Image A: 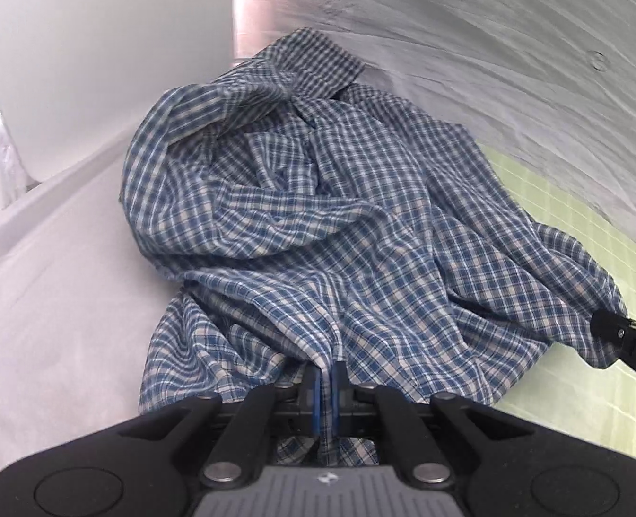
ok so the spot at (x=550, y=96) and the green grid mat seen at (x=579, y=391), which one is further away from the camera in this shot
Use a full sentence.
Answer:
Between the spot at (x=550, y=96) and the green grid mat seen at (x=579, y=391), the more distant from the lens is the spot at (x=550, y=96).
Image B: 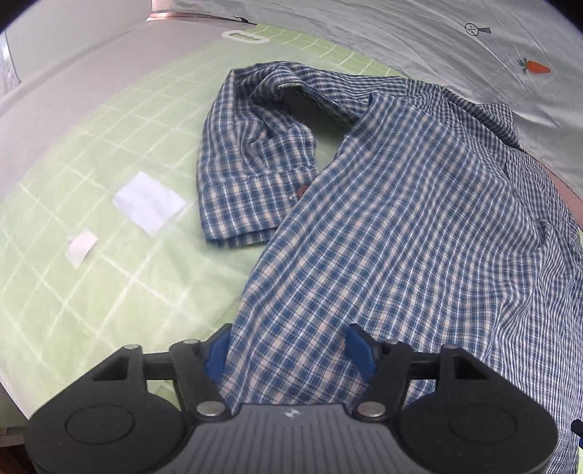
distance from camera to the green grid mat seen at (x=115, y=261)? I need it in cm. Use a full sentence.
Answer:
From where the picture was taken, the green grid mat seen at (x=115, y=261) is about 16.9 centimeters away.
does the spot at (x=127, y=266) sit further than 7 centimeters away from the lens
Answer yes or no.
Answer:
yes
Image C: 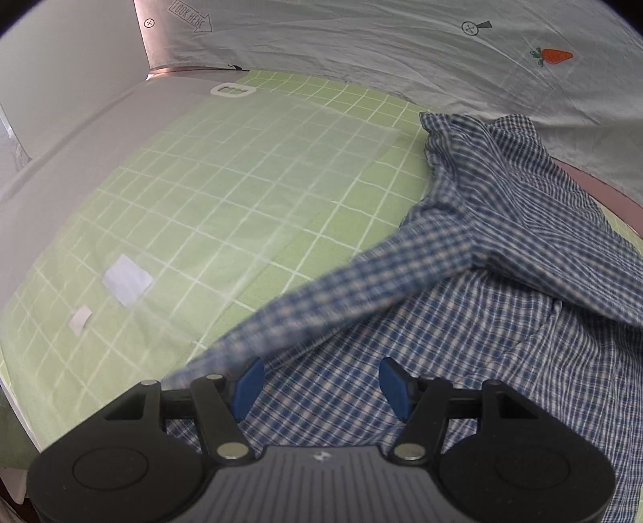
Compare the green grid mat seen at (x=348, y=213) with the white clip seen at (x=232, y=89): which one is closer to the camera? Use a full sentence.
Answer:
Out of the green grid mat seen at (x=348, y=213) and the white clip seen at (x=232, y=89), closest to the camera is the green grid mat.
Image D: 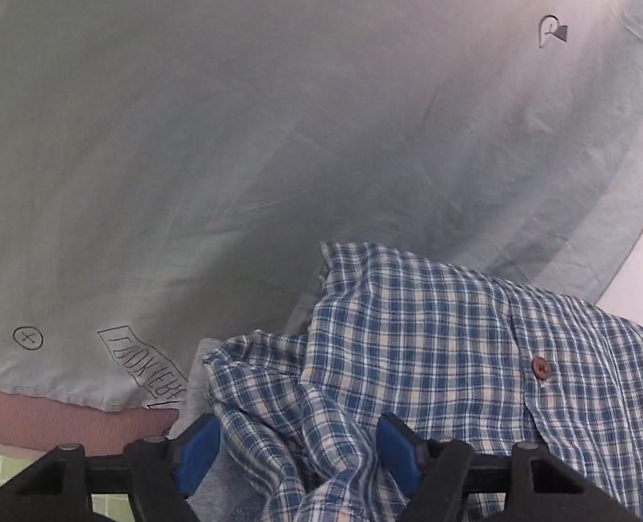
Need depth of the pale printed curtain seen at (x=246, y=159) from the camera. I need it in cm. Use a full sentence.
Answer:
The distance between the lens and the pale printed curtain seen at (x=246, y=159) is 19.2 centimeters.
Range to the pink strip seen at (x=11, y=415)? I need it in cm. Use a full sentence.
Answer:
The distance between the camera and the pink strip seen at (x=11, y=415) comes out to 24.4 centimeters.
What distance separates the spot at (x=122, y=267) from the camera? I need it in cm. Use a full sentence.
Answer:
Looking through the camera, the spot at (x=122, y=267) is about 21.0 centimeters away.
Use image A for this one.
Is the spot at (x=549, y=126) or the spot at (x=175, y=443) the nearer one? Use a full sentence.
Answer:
From the camera's viewpoint, the closer of the spot at (x=549, y=126) and the spot at (x=175, y=443) is the spot at (x=175, y=443).
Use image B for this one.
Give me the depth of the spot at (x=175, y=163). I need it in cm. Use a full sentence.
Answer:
Along the camera's viewing axis, the spot at (x=175, y=163) is 21.3 centimeters out.
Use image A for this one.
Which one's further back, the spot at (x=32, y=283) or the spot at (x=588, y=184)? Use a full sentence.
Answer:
Looking at the spot at (x=32, y=283) and the spot at (x=588, y=184), the one further back is the spot at (x=588, y=184).
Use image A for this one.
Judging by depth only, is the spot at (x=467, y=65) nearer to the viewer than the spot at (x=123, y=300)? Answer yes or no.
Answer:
no
